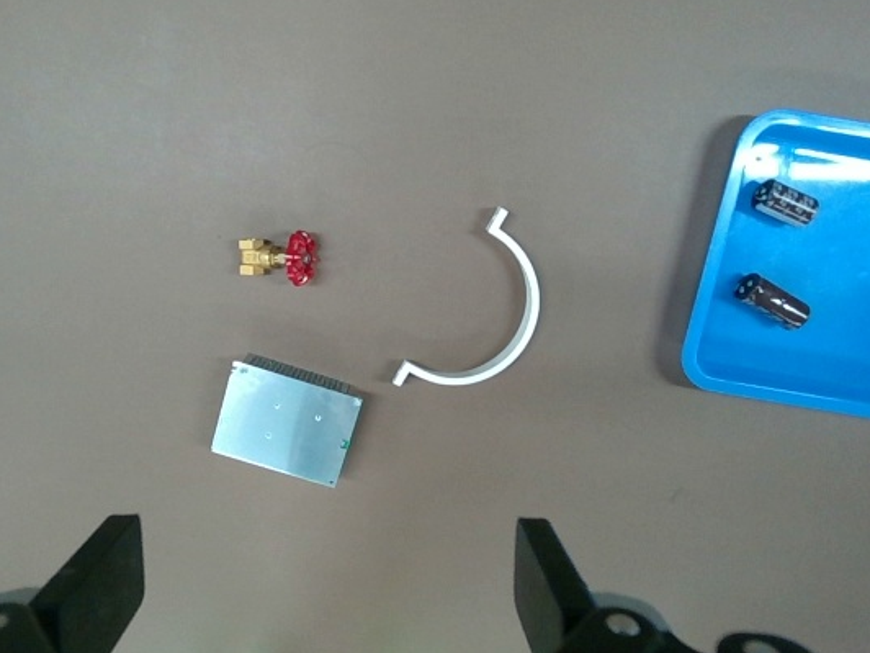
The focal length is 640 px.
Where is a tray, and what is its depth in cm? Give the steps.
Pixel: (841, 341)
Edge pixels: (780, 402), (825, 114)
Span in pixels = sqrt((825 - 780)^2 + (402 - 114)^2) = 291 px
Real span ≈ 26.6 cm
Depth = focal length * real span / span in pixels = 640 * 26.6 / 291 = 58.5 cm
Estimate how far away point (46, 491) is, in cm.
68.6
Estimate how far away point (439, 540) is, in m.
0.68
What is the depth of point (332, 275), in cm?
63.1
